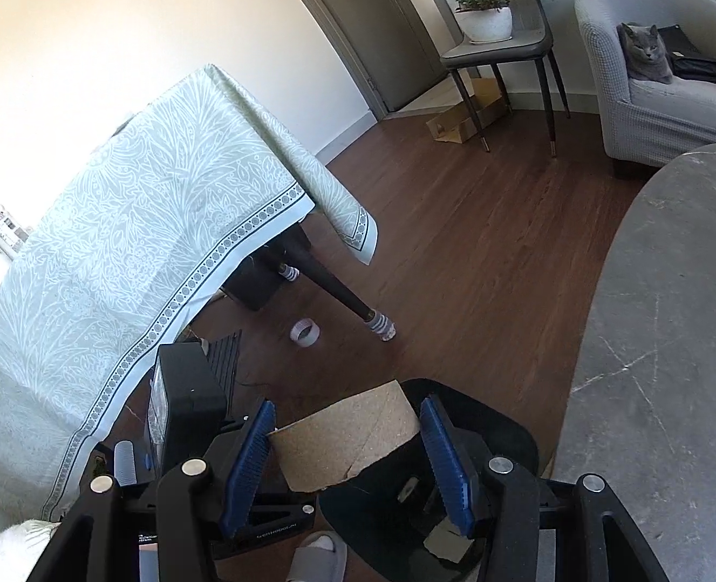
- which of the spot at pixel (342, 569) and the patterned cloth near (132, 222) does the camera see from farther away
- the spot at pixel (342, 569)
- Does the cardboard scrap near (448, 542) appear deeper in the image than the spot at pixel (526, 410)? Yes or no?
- no
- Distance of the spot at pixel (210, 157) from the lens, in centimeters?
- 40.7 cm
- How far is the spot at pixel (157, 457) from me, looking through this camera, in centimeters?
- 12.5 cm
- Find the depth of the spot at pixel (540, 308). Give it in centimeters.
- 68.1 cm
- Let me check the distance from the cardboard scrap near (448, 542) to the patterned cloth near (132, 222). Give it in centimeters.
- 68.5 cm
